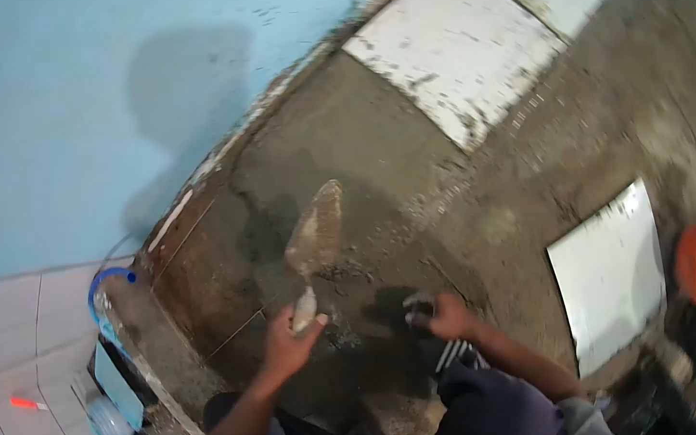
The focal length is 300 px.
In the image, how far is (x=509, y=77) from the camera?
495 mm

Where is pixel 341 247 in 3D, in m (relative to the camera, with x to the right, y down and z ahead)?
(-0.012, 0.059, 0.592)

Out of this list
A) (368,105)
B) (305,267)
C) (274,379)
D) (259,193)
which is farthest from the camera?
(259,193)

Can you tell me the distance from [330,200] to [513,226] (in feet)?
1.274

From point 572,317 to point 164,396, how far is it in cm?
101.2

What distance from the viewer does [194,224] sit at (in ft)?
2.387

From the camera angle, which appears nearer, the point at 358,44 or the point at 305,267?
the point at 305,267

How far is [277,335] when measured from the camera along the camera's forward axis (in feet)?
1.414

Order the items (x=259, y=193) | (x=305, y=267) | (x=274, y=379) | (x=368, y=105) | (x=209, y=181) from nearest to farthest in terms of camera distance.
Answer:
(x=274, y=379), (x=305, y=267), (x=368, y=105), (x=259, y=193), (x=209, y=181)

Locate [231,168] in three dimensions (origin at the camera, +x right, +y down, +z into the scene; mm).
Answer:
(-285, -120, 686)

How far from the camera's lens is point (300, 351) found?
42.3 centimetres

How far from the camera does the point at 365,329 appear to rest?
2.126 ft

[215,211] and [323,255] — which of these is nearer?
[323,255]

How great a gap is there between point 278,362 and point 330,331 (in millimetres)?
265

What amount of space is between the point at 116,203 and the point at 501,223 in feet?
2.860

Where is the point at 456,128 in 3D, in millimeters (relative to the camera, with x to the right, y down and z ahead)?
(212, -171, 531)

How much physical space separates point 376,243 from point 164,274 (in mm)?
666

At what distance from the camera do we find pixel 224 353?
75.5cm

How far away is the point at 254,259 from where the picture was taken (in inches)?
27.72

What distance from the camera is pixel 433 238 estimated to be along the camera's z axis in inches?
23.54

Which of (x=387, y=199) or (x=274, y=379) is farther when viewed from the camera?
(x=387, y=199)

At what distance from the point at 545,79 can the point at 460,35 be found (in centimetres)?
21.1

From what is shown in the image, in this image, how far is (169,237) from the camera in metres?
0.752
